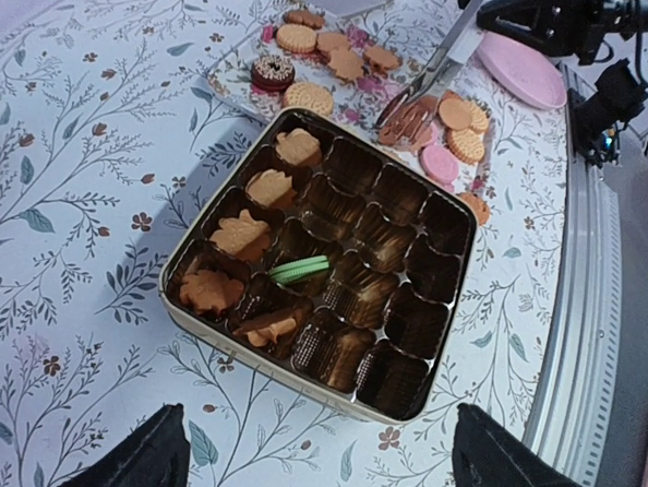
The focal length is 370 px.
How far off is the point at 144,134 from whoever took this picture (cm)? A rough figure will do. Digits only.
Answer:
29
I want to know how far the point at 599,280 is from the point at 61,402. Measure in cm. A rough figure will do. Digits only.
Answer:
57
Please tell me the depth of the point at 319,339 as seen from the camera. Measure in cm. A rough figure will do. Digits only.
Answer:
26
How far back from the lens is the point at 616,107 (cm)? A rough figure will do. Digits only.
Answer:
45
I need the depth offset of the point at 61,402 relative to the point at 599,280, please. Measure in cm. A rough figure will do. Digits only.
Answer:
-20
